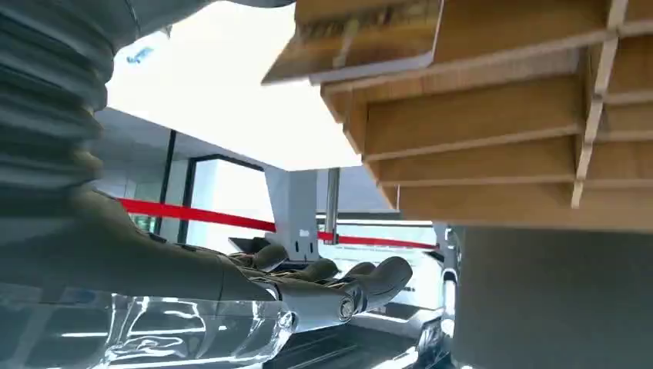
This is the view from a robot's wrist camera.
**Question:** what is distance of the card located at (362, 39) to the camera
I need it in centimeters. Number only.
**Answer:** 10

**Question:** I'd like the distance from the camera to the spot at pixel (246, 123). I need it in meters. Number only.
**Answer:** 0.46

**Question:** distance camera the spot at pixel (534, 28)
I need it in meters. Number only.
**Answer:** 0.11

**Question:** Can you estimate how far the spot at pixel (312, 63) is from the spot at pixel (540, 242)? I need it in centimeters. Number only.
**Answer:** 20

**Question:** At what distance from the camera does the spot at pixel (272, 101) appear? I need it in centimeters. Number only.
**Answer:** 39

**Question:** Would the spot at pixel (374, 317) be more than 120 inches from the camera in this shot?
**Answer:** yep

